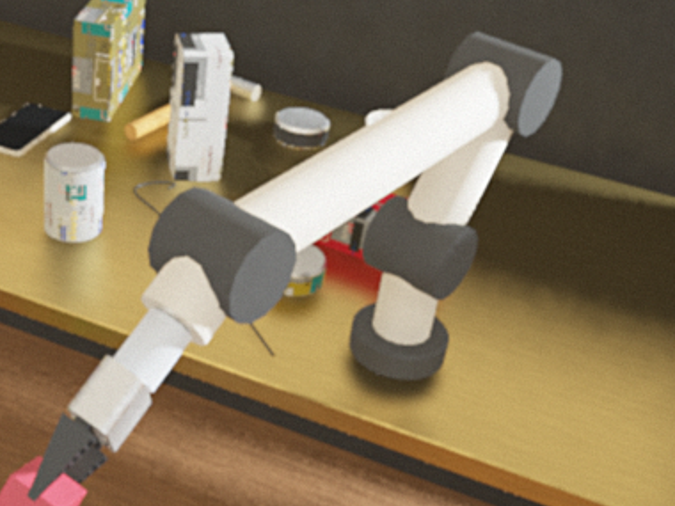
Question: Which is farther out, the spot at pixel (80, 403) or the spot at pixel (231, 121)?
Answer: spot at pixel (231, 121)

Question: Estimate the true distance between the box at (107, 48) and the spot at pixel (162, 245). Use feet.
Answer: 2.6

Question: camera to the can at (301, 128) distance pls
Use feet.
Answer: 5.4

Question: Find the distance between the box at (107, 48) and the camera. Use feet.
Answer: 5.2

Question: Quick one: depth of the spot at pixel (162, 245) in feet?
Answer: 2.8

